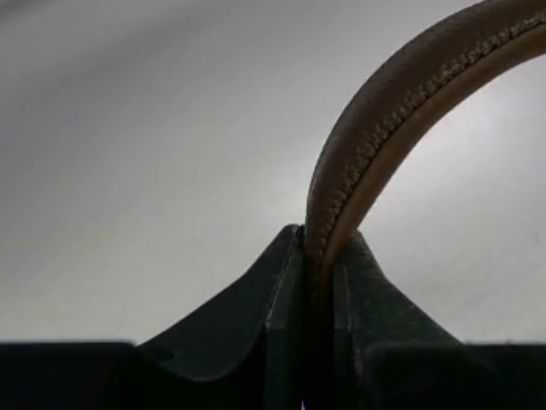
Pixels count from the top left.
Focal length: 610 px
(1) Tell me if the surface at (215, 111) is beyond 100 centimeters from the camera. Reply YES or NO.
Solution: NO
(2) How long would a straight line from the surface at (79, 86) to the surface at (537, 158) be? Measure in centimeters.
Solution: 31.8
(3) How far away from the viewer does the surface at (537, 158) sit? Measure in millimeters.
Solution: 404
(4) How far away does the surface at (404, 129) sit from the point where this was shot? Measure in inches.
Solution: 4.2
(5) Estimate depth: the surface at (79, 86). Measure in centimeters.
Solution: 42.8
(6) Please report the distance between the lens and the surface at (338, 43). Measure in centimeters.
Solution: 42.7
